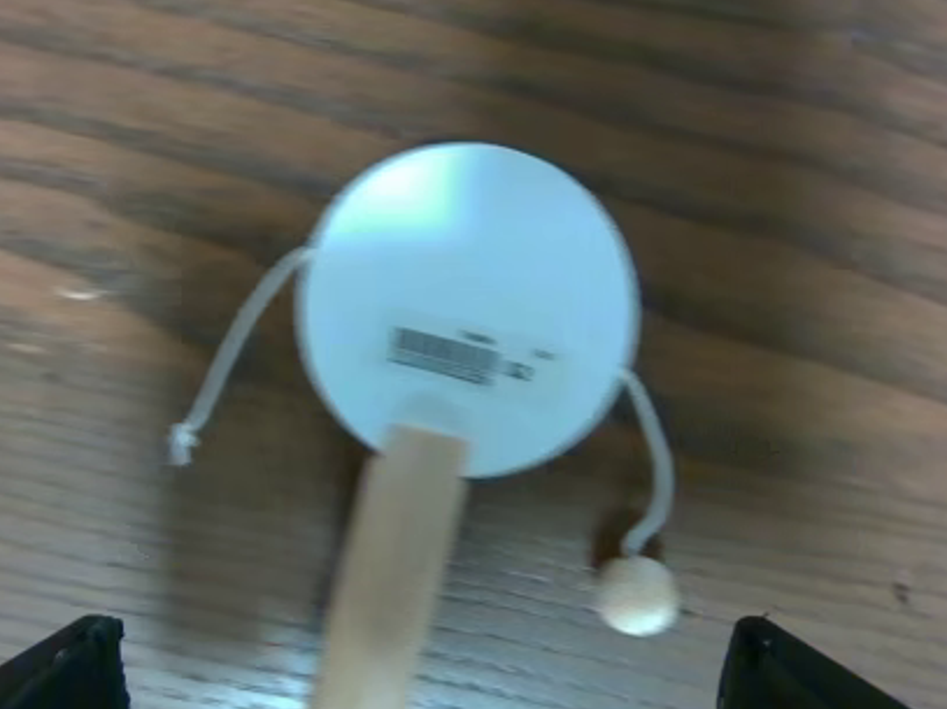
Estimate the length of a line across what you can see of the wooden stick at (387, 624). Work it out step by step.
Actual span ~ 1.5 cm
Edge pixels: (332, 610), (427, 635)
Apparent span = sqrt((427 - 332)**2 + (635 - 610)**2) = 98 px
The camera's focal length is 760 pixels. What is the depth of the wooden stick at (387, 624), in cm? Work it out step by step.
Distance = focal length * actual span / apparent span = 760 * 1.5 / 98 = 11.6 cm
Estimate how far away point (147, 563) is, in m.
0.128
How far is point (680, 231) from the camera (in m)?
0.121
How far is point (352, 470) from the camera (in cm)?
12.5
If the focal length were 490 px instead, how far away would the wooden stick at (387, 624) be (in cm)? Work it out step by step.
Distance = focal length * actual span / apparent span = 490 * 1.5 / 98 = 7.5 cm
